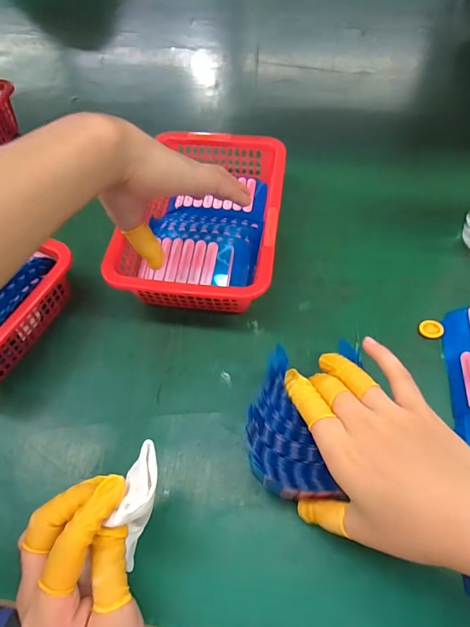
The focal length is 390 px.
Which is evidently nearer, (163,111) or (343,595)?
(343,595)

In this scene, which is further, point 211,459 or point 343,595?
point 211,459

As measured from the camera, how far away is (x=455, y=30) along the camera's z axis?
0.81m

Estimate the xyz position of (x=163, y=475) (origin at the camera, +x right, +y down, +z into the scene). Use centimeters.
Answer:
(-5.8, 13.3, 32.3)

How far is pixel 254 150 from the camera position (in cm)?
46.8

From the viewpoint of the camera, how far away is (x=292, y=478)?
0.888 ft

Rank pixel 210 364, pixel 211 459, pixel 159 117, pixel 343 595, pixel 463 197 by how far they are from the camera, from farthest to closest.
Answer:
pixel 159 117 > pixel 463 197 > pixel 210 364 > pixel 211 459 > pixel 343 595

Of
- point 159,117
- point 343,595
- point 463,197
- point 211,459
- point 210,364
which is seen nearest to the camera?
point 343,595

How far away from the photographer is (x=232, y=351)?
0.39m

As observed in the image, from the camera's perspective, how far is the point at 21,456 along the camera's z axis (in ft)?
1.11

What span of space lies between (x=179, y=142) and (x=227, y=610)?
457 mm

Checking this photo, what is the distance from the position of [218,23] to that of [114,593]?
90.0 centimetres

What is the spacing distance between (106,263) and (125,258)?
1.24 inches

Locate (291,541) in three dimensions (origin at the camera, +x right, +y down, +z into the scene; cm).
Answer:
(4.2, 17.0, 29.3)

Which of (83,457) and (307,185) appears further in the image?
(307,185)

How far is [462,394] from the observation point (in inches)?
13.31

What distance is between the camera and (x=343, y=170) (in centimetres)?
52.4

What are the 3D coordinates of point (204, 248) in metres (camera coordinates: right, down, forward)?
(-0.029, -0.064, 0.386)

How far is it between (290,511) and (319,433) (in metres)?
0.08

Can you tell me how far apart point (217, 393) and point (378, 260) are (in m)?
0.23

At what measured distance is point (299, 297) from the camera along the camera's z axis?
1.364ft

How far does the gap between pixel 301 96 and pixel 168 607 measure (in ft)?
2.18

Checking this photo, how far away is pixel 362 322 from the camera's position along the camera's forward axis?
39.7cm
